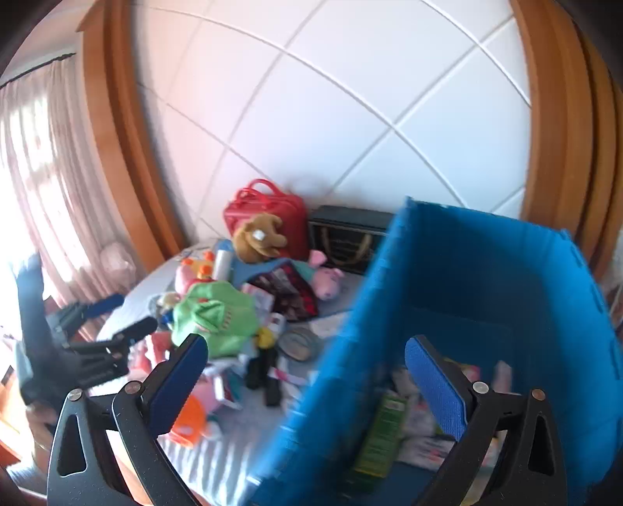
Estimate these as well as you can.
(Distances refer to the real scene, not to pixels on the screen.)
How far apart, point to point, are the spot at (248, 97) and the spot at (257, 144)?
17.5 centimeters
The spot at (257, 144) further away than the spot at (509, 232)?
Yep
Is the spot at (141, 355) or is the spot at (248, 97) the farther one from the camera?
The spot at (248, 97)
Range to the spot at (446, 188)?
60.3 centimeters
